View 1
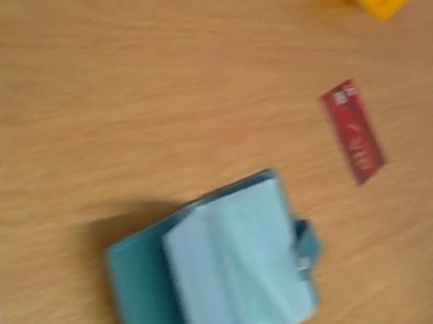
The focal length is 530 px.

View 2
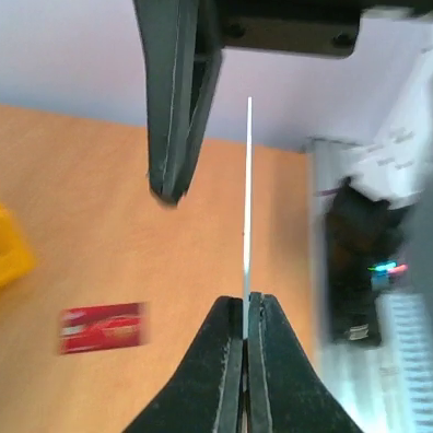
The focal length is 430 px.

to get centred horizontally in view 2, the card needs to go right.
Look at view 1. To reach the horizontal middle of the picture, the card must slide left.
